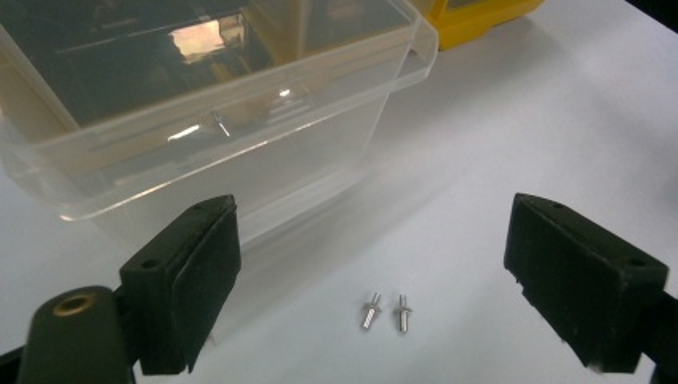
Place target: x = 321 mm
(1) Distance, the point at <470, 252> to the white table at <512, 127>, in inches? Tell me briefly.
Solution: Close to 4.3 inches.
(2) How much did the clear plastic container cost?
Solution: Can't tell from the photo.
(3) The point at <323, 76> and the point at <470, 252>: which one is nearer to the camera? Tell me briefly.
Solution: the point at <323, 76>
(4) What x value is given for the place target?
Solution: 321 mm
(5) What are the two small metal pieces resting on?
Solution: They are resting on the white surface.
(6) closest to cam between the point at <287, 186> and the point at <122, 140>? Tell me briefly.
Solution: That's the point at <122, 140>.
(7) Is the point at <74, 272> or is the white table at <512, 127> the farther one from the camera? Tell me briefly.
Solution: The white table at <512, 127> is deeper.
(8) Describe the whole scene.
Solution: Two black gripper fingers reach in from the left and right over a white surface. Two small metal pieces lie between them, with a clear plastic container behind on the left. Part of something yellow shows at the top.
